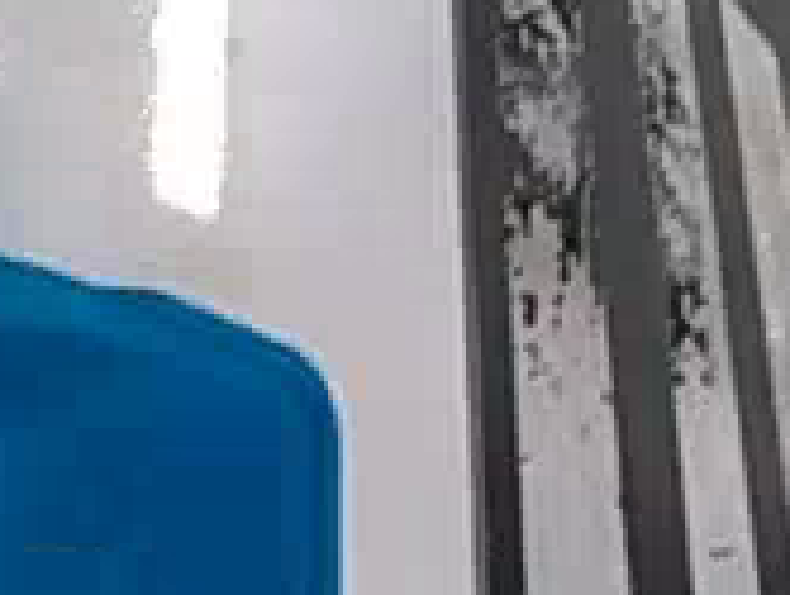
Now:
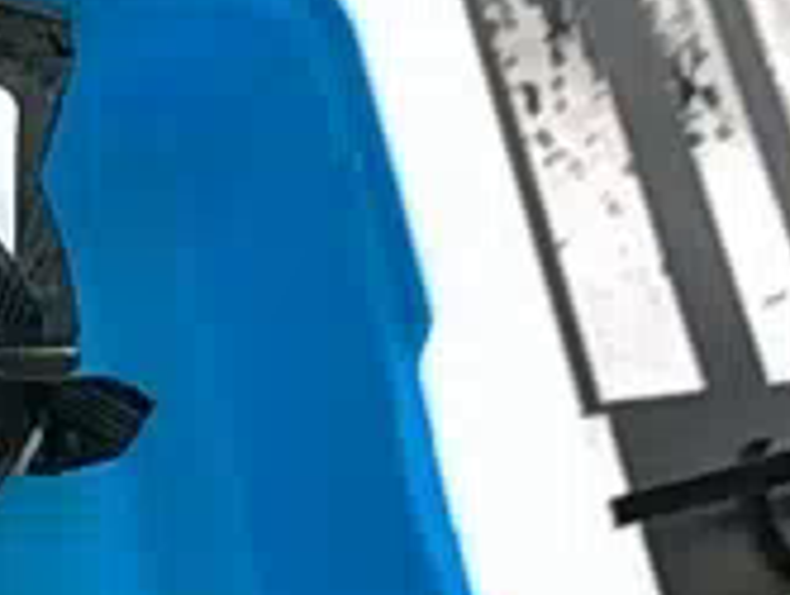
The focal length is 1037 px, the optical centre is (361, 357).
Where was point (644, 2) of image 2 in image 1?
[659, 237]
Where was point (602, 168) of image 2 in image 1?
[581, 392]
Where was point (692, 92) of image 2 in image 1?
[685, 333]
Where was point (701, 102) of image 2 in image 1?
[692, 344]
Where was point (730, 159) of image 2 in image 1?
[708, 405]
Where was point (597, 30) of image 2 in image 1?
[605, 257]
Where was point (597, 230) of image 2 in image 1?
[563, 452]
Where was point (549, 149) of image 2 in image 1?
[535, 363]
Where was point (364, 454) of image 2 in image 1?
out of view
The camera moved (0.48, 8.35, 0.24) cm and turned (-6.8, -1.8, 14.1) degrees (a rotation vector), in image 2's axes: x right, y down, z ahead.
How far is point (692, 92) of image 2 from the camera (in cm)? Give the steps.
Match in image 1: (685, 333)
Lens distortion: small
Without the rotation = (685, 333) rotated by (6.8, 1.8, -14.1) degrees = (694, 125)
Parallax in y = 125 - 92 = 33 px
Pixels from centre = 125 - 357 = -232 px
Depth = (focal length * move down - pixels from centre * move ahead) / parallax = (1037 * 8.35 - (-232) * 0.24) / 33 = (8658.95 - (-55.68)) / 33 = 8714.63 / 33 = 264.1 cm
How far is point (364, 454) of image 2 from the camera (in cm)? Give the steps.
Match in image 1: out of view, so can't triangulate
Depth ≈ 28.8 cm
